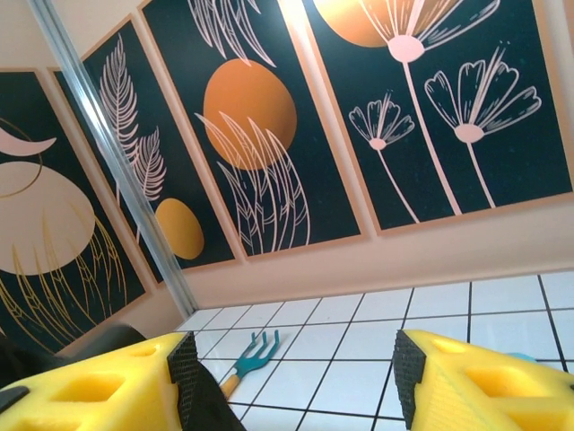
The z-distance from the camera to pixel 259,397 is 54.5 cm.
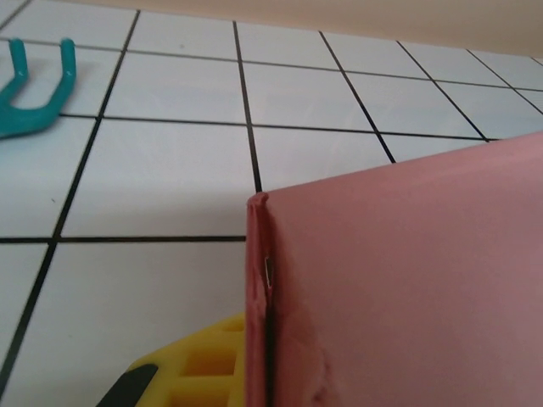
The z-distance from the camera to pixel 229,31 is 34.8 cm.
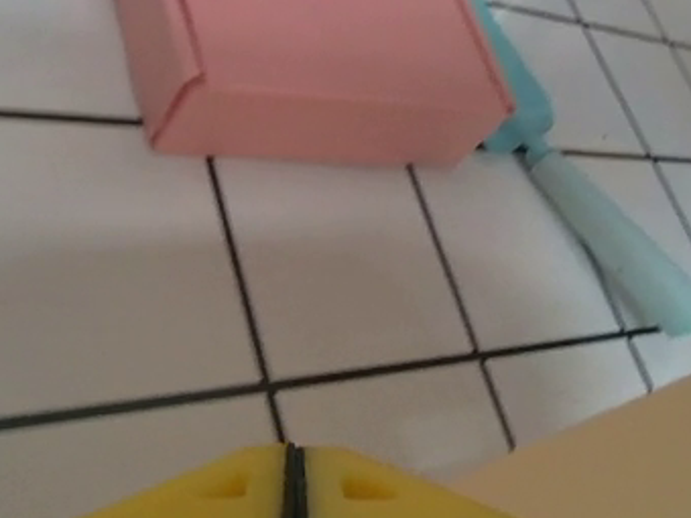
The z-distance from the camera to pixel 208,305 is 26.5 cm.
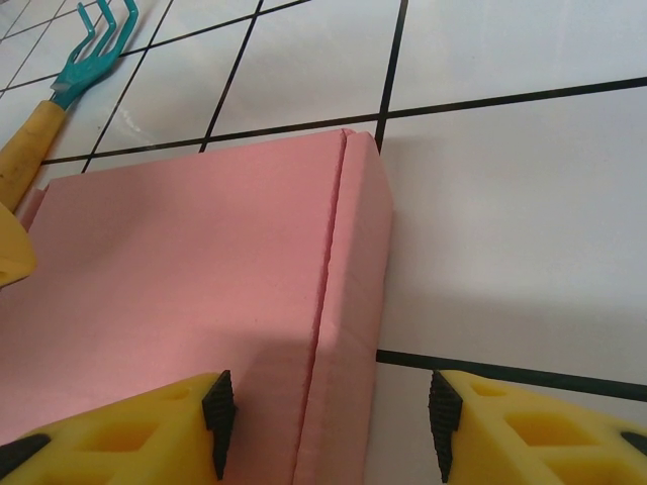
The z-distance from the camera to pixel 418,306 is 12.9 cm.
